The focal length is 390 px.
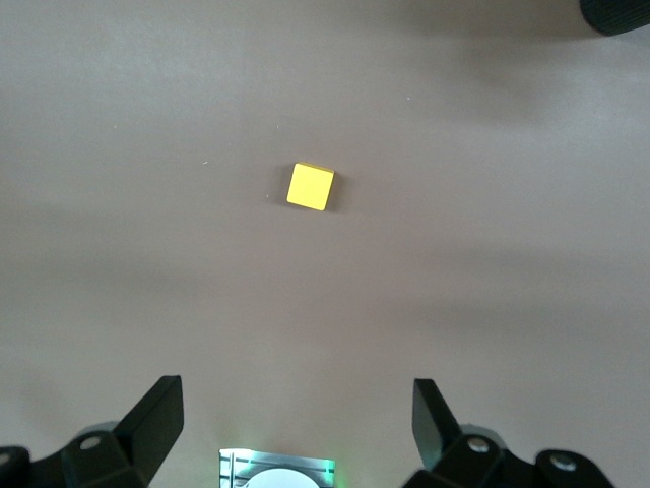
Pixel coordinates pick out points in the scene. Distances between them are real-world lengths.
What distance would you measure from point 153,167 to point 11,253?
0.27m

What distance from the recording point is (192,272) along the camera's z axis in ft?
1.92

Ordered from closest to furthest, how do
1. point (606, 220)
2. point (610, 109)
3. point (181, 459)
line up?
1. point (610, 109)
2. point (606, 220)
3. point (181, 459)

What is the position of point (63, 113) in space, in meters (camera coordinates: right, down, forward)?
(-0.361, -0.181, 0.532)

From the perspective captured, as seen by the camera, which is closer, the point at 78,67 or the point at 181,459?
the point at 78,67

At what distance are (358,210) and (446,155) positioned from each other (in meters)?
0.14

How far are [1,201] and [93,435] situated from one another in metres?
0.63

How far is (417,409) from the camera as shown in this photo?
0.464ft

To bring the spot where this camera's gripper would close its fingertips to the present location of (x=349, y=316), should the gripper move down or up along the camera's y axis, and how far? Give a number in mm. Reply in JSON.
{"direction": "down", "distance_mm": 47}

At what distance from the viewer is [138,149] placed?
0.54m

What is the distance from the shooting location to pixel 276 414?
2.107ft

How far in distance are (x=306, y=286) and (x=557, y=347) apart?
38.9 cm

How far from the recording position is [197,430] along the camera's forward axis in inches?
25.91

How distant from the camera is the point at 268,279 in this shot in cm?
58.1

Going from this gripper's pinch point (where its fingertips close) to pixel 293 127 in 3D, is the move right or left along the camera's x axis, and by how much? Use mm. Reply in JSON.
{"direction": "left", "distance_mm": 35}

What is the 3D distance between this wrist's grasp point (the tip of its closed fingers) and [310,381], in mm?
486

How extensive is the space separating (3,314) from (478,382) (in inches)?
29.81

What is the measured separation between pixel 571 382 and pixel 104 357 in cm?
74.0

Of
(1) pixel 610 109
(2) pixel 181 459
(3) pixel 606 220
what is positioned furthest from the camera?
(2) pixel 181 459

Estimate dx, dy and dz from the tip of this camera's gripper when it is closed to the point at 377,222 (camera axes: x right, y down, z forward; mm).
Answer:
(80, -93, 388)

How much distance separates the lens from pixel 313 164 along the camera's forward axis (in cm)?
53.5

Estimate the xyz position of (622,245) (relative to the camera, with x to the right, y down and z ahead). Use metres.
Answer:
(0.412, 0.000, 0.544)

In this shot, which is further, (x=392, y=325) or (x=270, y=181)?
(x=392, y=325)

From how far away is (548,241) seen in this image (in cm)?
54.8

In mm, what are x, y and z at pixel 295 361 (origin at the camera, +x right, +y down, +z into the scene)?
(-51, 181, 615)

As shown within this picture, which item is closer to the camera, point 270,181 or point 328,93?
point 328,93

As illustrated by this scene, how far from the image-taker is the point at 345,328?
597 mm
